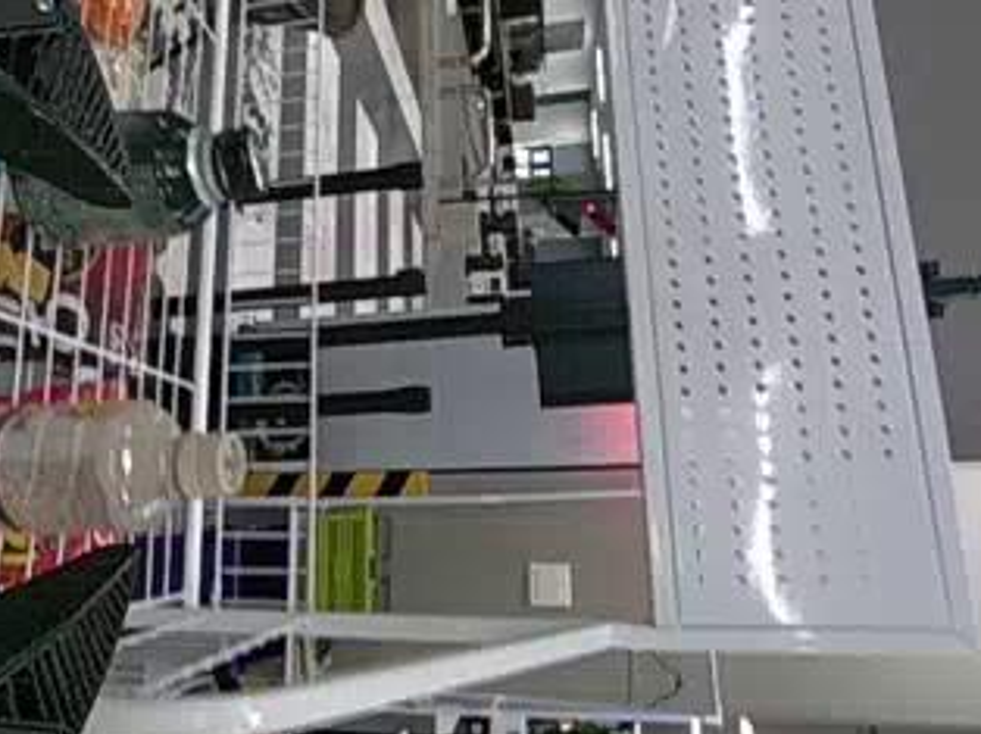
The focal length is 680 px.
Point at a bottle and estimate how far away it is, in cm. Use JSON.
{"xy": [192, 163], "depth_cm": 34.7}
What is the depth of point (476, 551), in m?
2.056
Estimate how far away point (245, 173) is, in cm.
35.7
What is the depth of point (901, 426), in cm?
44.3
